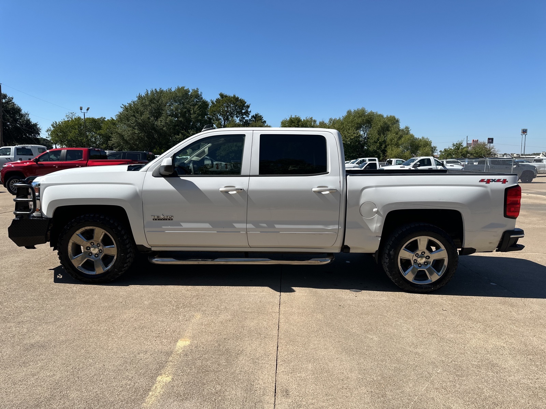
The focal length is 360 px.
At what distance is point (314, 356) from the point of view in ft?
9.74

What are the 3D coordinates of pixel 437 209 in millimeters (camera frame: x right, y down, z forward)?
(1951, 59, 4320)

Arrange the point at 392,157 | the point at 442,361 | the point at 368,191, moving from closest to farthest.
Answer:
1. the point at 442,361
2. the point at 368,191
3. the point at 392,157

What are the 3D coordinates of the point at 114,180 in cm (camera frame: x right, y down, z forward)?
(-192, -29, 442)

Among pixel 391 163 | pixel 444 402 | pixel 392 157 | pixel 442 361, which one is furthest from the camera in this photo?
pixel 392 157

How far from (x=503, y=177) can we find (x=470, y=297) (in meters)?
1.45

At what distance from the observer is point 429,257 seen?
431 cm

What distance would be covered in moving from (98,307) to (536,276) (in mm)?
5687

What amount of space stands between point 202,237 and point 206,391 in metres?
2.15

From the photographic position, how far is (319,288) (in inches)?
179

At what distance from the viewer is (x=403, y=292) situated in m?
4.46

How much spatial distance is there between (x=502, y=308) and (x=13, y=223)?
5778 millimetres

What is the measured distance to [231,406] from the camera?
236 centimetres

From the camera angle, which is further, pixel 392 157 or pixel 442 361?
pixel 392 157

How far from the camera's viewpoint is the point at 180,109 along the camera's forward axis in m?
56.4

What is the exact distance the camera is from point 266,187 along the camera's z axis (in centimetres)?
428

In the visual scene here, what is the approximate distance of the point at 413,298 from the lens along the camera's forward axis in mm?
4270

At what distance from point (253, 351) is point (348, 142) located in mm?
58077

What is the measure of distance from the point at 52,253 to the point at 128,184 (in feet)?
8.77

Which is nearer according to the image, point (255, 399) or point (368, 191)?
point (255, 399)

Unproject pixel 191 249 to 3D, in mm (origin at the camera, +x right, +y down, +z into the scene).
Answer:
(-1026, 563, 4566)

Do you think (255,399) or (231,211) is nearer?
(255,399)

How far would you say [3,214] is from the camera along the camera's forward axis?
980 centimetres
